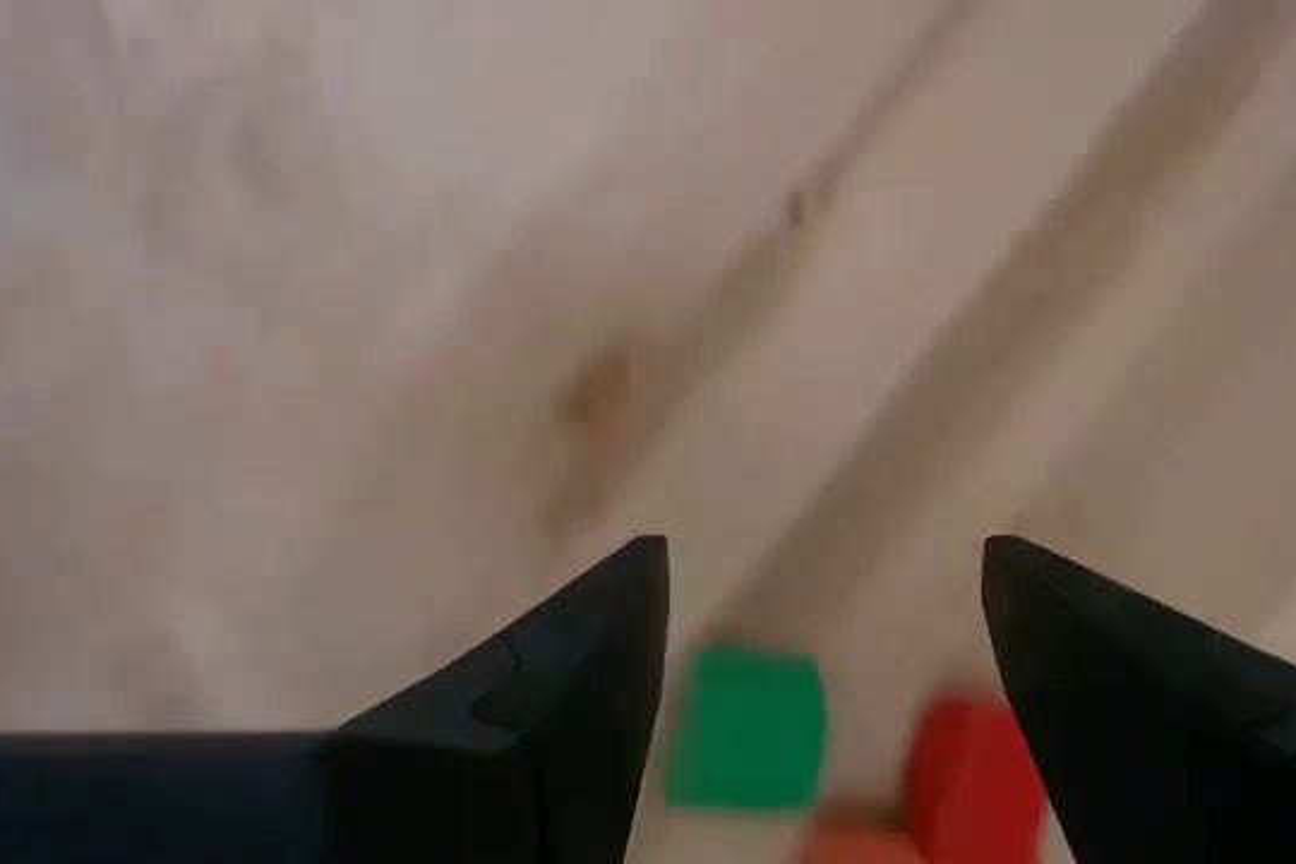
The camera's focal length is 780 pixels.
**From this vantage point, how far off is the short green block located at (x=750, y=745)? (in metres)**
Approximately 0.169 metres.

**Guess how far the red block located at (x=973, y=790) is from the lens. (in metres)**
Maybe 0.179 metres.

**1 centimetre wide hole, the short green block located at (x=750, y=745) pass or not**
No

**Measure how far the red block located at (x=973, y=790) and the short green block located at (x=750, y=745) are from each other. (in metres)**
0.055 metres or so.

